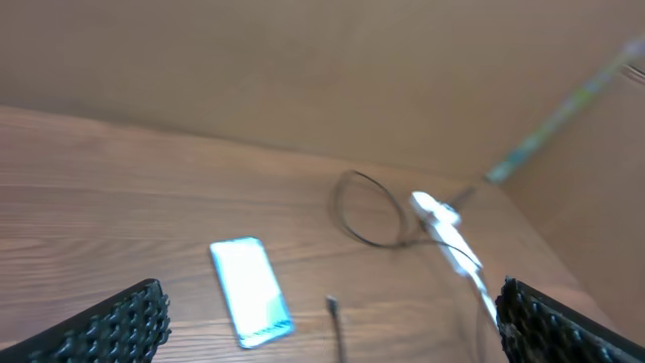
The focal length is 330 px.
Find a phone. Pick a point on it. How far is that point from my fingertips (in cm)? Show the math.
Where the fingertips would meet: at (320, 298), depth ≈ 9.5 cm
Phone: at (263, 322), depth ≈ 43.4 cm
Ahead = object depth - fingertip depth = 43.4 - 9.5 = 33.9 cm
Right of the fingertips ≈ -7.9 cm
Down from the fingertips ≈ 15.2 cm
Straight-line distance = √(ahead² + right² + down²) = √(33.9² + (-7.9)² + 15.2²) = 38.0 cm
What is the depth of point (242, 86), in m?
0.610
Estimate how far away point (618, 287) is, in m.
0.787
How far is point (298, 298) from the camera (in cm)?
49.0
